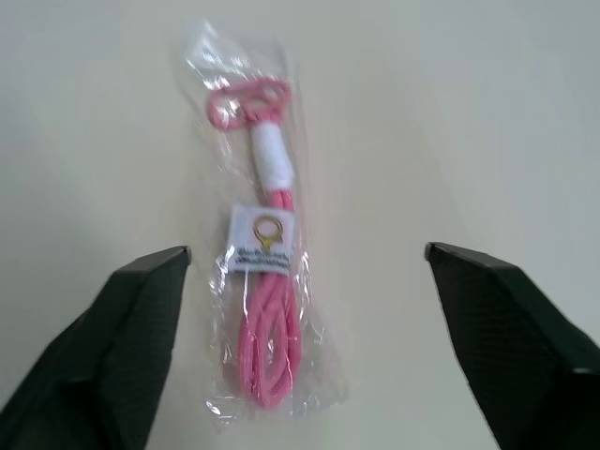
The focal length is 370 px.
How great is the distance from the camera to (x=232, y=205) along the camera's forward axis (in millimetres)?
175

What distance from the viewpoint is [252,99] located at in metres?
0.19

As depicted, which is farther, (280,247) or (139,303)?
(280,247)

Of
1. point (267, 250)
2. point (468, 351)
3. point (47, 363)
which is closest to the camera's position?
point (47, 363)

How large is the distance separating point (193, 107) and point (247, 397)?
13.7cm

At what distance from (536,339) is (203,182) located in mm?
147

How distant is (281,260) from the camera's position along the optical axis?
6.26 inches

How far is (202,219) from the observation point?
169mm

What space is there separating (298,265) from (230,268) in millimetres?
33

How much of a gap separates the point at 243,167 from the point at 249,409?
109mm

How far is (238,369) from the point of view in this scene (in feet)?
0.49

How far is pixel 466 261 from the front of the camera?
82 mm

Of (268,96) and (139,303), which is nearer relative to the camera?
(139,303)

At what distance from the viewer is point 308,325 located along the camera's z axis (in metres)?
0.17

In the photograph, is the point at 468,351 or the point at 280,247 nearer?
the point at 468,351

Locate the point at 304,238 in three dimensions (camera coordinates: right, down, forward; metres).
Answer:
(0.005, 0.007, 0.178)

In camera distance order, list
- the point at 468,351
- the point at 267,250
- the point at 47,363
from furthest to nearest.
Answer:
the point at 267,250 > the point at 468,351 > the point at 47,363

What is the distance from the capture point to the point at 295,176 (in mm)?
188

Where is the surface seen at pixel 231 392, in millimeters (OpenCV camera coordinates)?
(-25, 68, 149)

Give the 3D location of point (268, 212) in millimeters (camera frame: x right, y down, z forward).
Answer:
(-12, -6, 168)

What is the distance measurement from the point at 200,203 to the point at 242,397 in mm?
86

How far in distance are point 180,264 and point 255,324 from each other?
62 mm

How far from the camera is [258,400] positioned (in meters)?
0.14
